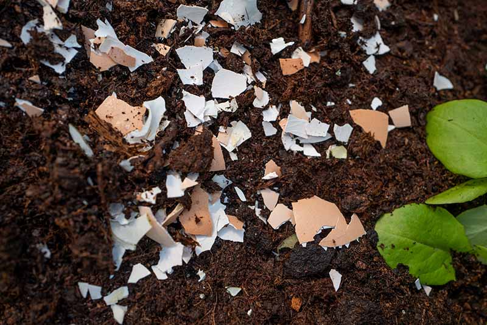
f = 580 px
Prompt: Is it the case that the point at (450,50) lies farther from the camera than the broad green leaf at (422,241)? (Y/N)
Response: Y.

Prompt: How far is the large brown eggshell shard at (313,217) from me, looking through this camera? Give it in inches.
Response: Estimated at 9.3 in.

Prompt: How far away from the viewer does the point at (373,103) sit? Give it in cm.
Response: I'd say 25.6 cm.

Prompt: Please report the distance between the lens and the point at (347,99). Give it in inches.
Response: Maybe 10.0 in.

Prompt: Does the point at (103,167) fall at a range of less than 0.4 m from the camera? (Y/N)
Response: Y.

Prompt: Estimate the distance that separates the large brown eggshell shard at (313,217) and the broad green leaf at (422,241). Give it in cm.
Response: About 4.8 cm, straight-line.

